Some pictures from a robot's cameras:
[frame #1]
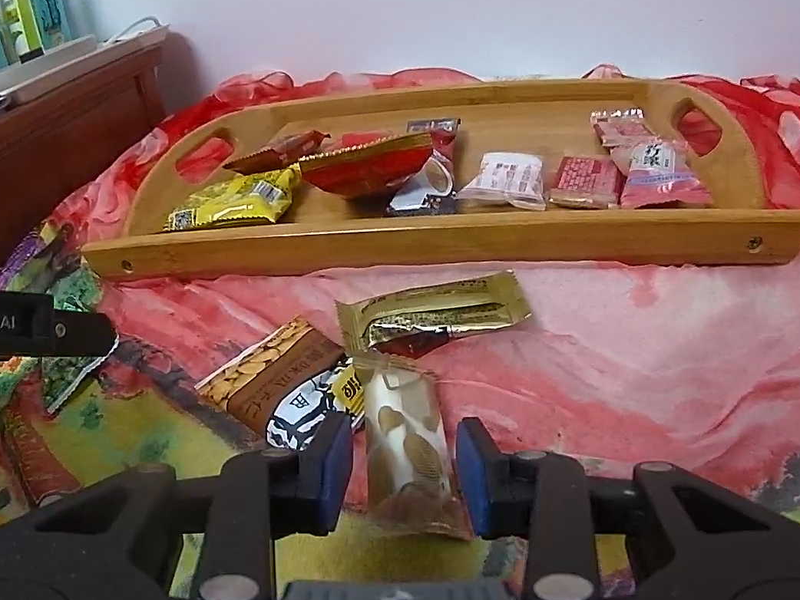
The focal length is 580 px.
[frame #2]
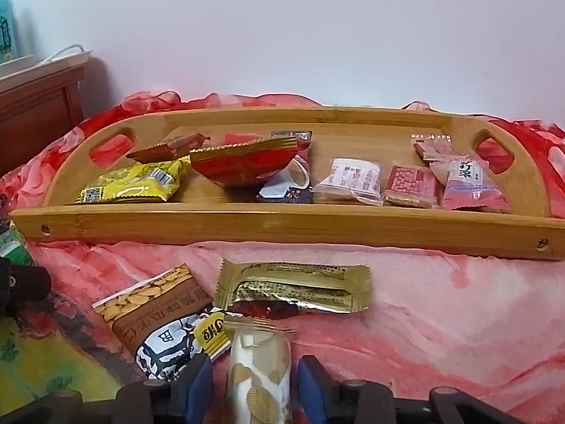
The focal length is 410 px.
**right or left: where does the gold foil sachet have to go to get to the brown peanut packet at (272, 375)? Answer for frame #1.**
Left

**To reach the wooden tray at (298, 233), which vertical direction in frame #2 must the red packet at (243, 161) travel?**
Down

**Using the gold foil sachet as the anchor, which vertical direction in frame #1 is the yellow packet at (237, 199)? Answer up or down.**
Up

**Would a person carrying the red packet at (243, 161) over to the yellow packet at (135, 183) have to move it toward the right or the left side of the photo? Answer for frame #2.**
Left

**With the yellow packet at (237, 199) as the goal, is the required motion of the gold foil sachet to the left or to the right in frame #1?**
Left

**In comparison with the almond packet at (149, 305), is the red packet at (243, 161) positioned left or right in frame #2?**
Right

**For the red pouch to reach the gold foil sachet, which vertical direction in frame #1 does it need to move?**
Down

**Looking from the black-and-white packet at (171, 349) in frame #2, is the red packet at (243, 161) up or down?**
Up

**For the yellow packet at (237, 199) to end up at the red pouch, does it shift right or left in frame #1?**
Right

